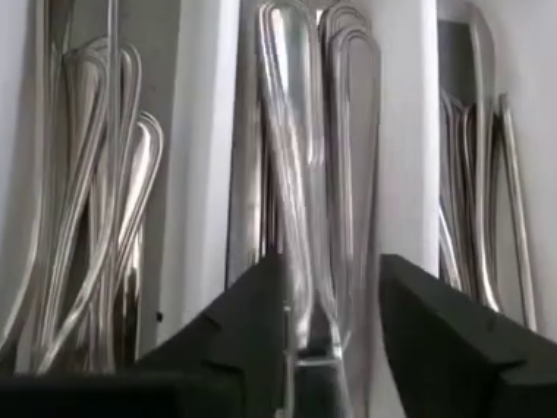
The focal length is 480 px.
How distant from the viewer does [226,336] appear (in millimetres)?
67

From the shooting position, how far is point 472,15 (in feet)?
0.610

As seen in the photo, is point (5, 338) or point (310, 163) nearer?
point (5, 338)

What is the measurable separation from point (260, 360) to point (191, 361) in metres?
0.022

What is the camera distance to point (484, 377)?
60 mm

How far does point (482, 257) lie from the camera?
165 mm

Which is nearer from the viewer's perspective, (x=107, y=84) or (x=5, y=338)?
(x=5, y=338)

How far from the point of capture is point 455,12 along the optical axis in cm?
18.7

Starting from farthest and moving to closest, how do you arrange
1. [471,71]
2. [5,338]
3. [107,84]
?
[471,71]
[107,84]
[5,338]

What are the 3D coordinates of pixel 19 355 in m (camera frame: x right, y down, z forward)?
(-0.072, 0.041, 0.133)

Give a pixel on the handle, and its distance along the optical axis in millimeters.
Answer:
[317,376], 142 millimeters

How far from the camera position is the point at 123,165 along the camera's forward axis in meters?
0.150

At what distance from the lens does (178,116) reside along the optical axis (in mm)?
155

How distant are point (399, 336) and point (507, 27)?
0.489 ft

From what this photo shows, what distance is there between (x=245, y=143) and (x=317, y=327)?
0.063 meters

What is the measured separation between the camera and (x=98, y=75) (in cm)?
15.2

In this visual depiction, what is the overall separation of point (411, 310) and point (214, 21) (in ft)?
0.328

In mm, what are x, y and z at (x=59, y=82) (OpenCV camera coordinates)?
(-68, -39, 147)
